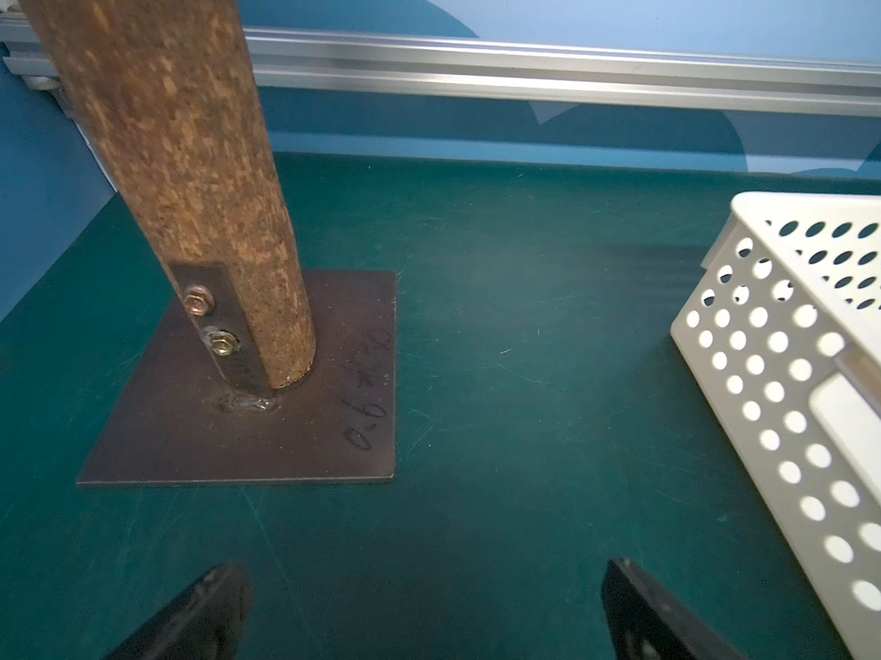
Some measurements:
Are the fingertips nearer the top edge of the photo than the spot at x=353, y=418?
no

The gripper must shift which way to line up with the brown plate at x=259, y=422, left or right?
left

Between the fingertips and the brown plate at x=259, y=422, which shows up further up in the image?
the brown plate at x=259, y=422

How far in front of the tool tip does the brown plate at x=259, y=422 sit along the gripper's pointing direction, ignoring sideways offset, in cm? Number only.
8.2

